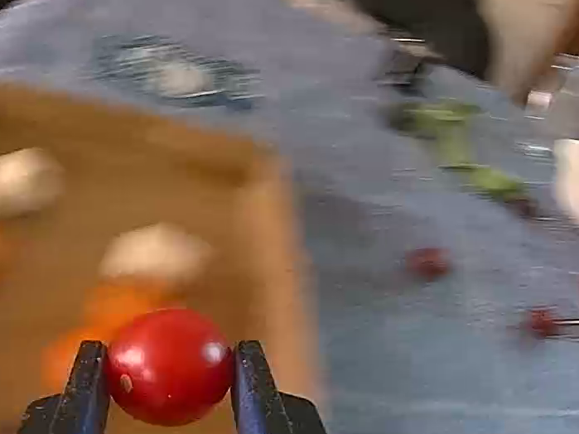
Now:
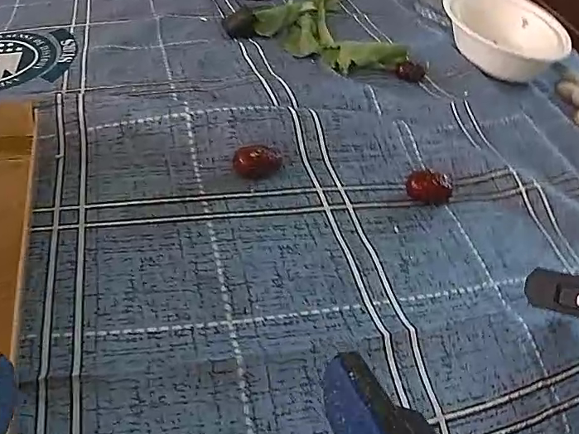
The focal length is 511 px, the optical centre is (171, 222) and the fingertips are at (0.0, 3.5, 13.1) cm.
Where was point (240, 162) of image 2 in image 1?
[411, 258]
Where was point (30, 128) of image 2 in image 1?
[248, 169]
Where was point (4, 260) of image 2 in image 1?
[229, 298]
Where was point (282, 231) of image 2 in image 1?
[442, 331]
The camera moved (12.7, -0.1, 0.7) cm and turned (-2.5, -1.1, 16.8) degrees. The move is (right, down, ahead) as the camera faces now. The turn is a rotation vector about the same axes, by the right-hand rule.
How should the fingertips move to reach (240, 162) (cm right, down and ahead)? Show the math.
In image 1: (411, 258)
Lens distortion: too large to triangulate
Depth by eye ~ 30.0 cm
Right of the camera = (x - centre x) * depth / focal length = (240 - 171) * 30.0 / 511 = 4.1 cm
Down from the camera = (y - centre y) * depth / focal length = (162 - 222) * 30.0 / 511 = -3.5 cm
Offset = (right, down, depth) - fingertips = (4.1, -3.5, 30.0) - (0.0, 3.5, 13.1) = (4.1, -7.0, 16.9) cm
Between the fingers? no
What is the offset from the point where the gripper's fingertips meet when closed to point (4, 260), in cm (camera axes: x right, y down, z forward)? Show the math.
In image 1: (229, 298)
Lens distortion: small
Corrected for the turn = (229, 298) rotated by (2.5, 1.1, -16.8) degrees = (255, 254)
Shift in x = 255 - 4 = 251 px
Pixels from centre = 255 - 171 = 84 px
Depth = (focal length * move right - pixels from centre * move ahead) / shift = (511 * 12.7 - 84 * 0.7) / 251 = (6489.7 - 58.8) / 251 = 6430.9 / 251 = 25.6 cm
Right of the camera ~ -8.7 cm
Down from the camera ~ 2.0 cm
Offset = (right, down, depth) - fingertips = (-8.7, 2.0, 25.6) - (0.0, 3.5, 13.1) = (-8.7, -1.5, 12.5) cm
Between the fingers? no
